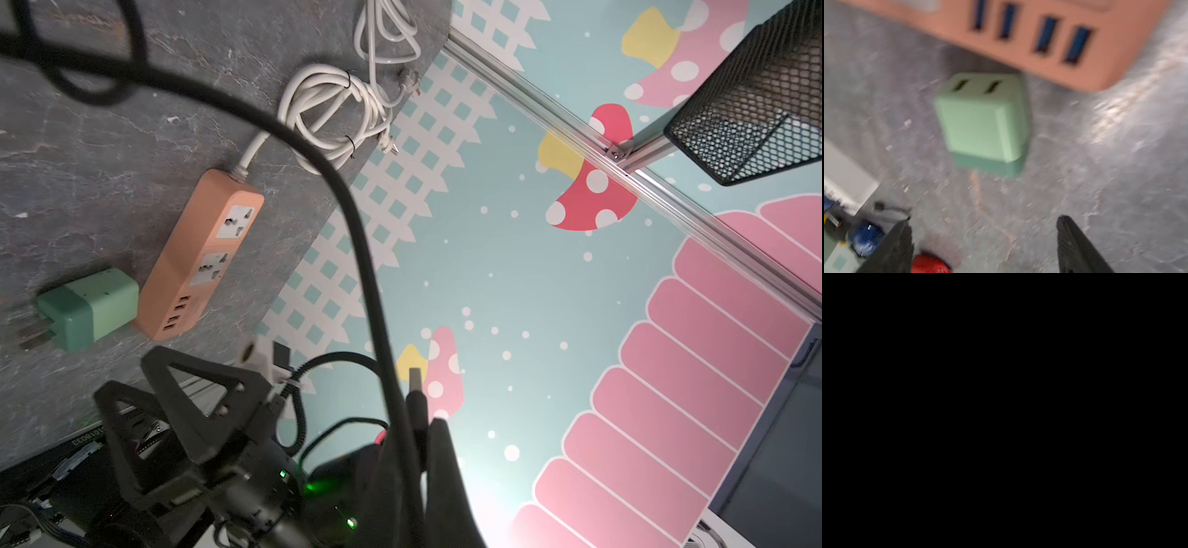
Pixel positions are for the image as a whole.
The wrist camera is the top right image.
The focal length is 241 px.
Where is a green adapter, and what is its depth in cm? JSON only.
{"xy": [984, 123], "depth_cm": 11.5}
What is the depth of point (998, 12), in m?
0.074
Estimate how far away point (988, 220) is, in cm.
22.3
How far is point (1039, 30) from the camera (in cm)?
7.2
